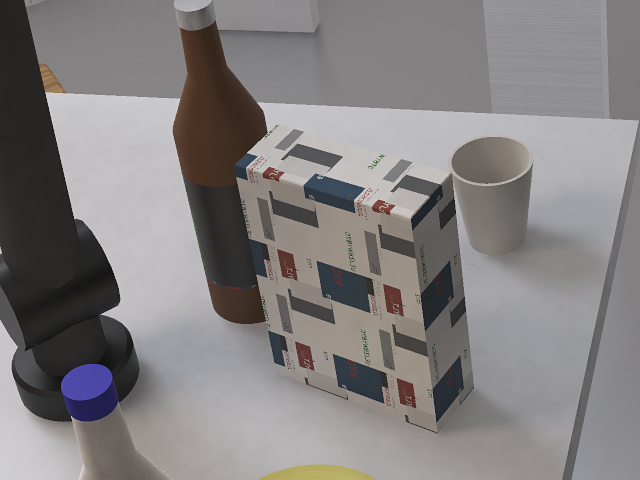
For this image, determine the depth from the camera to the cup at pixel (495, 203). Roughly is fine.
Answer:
1.4 meters
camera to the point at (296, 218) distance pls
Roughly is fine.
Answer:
1.2 meters
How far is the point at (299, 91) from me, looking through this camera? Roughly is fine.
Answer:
3.4 meters
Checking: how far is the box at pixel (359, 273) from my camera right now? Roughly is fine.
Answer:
1.2 meters
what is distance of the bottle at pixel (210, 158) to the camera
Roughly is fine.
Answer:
1.3 meters
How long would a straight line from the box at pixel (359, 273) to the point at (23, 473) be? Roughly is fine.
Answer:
0.3 meters
